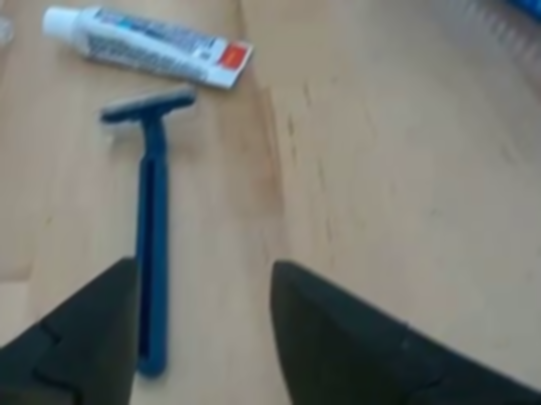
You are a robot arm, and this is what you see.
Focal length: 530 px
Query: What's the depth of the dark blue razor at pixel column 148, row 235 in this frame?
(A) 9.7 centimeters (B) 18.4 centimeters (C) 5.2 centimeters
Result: B
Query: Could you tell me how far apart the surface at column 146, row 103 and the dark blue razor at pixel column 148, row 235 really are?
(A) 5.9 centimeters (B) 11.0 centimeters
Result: A
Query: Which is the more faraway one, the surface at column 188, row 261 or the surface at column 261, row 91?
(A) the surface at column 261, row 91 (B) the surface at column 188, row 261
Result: A
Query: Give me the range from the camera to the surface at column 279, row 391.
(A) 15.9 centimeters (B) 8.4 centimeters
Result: A
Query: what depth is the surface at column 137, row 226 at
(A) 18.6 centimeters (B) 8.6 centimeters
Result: A
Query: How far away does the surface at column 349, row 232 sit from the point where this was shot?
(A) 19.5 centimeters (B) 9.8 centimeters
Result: A
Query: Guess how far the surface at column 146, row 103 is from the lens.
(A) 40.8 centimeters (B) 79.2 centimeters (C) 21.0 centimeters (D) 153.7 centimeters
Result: C
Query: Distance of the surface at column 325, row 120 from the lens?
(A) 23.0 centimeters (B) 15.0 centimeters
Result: A
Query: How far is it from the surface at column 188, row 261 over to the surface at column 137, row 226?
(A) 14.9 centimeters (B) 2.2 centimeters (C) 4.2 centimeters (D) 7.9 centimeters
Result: B
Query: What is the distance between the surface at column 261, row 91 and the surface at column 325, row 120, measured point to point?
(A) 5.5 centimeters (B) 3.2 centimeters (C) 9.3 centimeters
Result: B
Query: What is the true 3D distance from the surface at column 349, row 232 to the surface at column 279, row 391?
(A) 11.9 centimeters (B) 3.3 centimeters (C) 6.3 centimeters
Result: C
